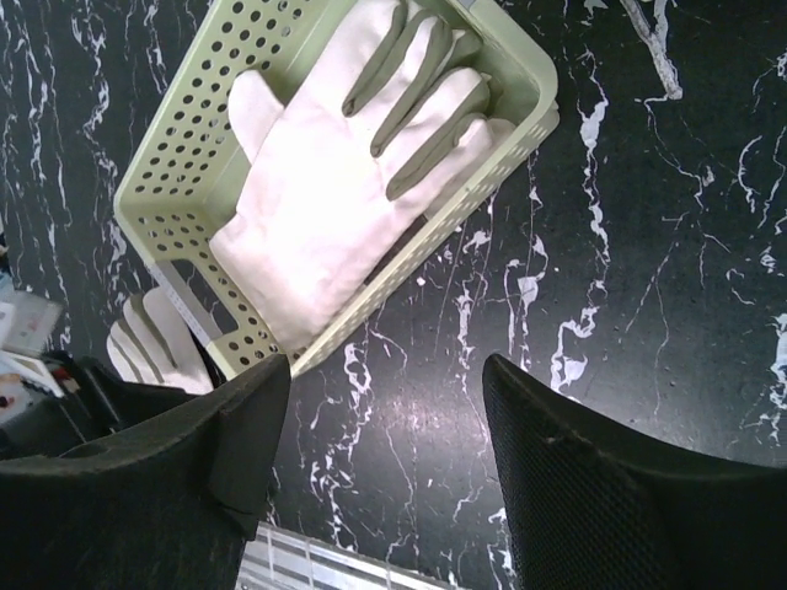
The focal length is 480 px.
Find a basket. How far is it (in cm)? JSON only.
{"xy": [181, 184], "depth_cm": 41.4}
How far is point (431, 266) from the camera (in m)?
0.360
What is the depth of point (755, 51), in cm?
25.4
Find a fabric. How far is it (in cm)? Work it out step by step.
Position in the image: (326, 205)
Edges: (233, 279), (464, 33)
Size in the image = √((464 − 233)² + (279 − 33)²) = 337 px
True size ≈ 25.6 cm
Distance = focal length × true size / size in the image = 480 × 25.6 / 337 = 36.5 cm
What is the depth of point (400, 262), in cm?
27.9
